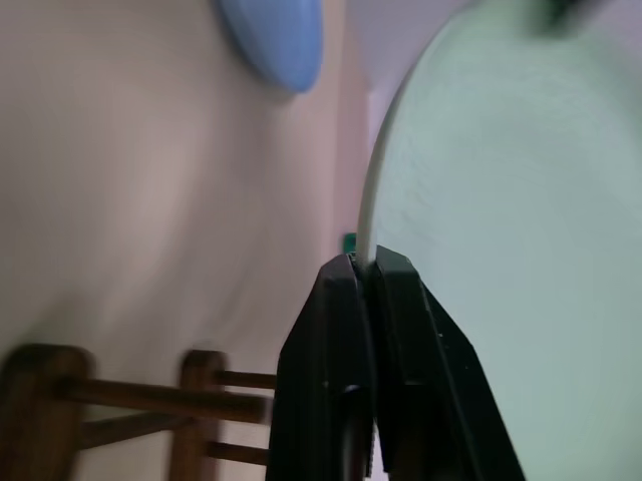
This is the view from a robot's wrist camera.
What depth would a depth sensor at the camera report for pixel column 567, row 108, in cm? 15.7 centimeters.
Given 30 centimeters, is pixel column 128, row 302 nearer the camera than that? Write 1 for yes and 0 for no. 1
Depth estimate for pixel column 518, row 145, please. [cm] 14.6 centimeters.
